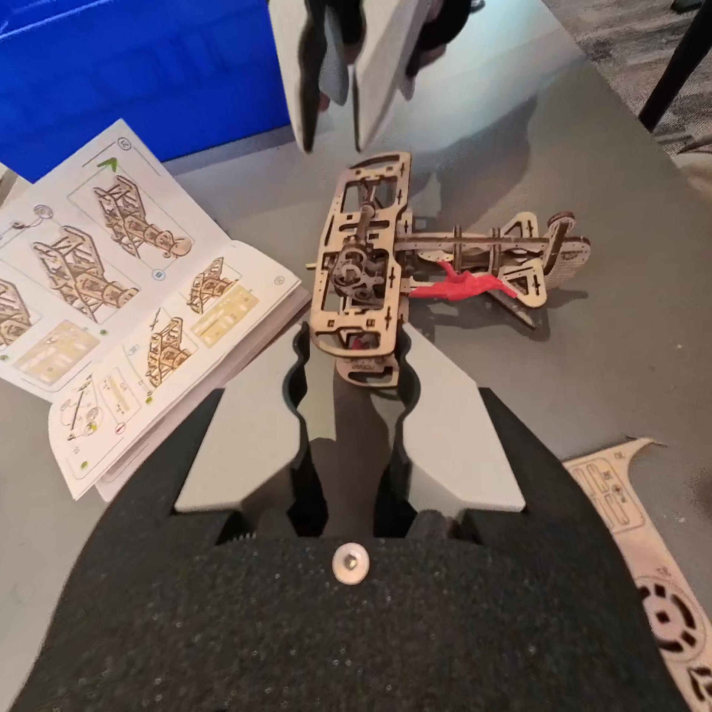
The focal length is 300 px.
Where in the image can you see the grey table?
(501, 385)

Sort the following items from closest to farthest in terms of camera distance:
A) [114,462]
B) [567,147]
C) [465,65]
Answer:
[114,462] → [567,147] → [465,65]

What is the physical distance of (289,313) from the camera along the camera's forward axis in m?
0.192

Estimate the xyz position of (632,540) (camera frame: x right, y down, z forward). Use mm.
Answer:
(109, 73, 118)

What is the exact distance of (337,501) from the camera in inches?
5.76

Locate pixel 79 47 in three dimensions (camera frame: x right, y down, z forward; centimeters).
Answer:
(-19.4, -21.7, 21.0)

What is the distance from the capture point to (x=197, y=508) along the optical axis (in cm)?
6.2

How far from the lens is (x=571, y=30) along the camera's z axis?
1329mm

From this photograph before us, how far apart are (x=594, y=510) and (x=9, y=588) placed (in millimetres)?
266

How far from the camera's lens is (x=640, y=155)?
0.645 ft

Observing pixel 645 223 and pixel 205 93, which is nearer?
pixel 645 223

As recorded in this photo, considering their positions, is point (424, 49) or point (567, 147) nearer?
point (424, 49)

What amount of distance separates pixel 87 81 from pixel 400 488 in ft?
1.180

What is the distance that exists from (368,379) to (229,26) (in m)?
0.270

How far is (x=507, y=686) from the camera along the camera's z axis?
1.51 inches

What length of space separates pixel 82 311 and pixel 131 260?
0.045 meters

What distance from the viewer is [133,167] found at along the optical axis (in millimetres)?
189

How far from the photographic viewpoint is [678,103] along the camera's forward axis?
1.047m
